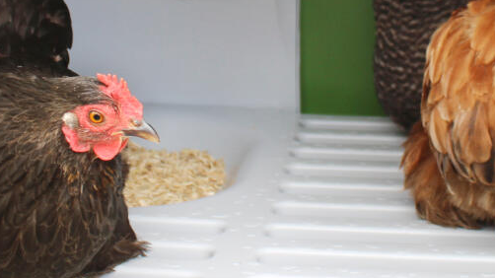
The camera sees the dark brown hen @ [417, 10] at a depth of 1.138 m.
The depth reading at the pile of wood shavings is 1.098 m.
